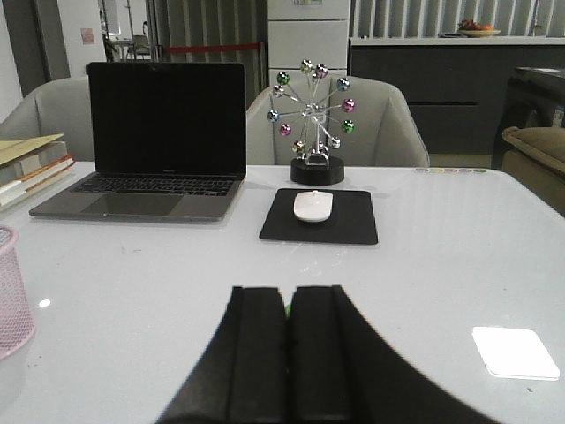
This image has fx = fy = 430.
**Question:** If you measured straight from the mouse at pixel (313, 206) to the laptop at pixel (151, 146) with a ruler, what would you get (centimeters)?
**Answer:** 37.1 centimeters

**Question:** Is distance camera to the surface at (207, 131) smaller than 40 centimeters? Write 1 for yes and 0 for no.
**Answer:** 0

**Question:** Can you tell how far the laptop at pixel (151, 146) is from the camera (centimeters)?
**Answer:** 84.1 centimeters

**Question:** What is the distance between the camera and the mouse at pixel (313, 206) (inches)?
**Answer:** 25.8 inches

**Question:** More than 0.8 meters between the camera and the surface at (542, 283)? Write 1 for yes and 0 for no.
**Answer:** 0

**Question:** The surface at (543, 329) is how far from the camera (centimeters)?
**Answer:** 42.2 centimeters

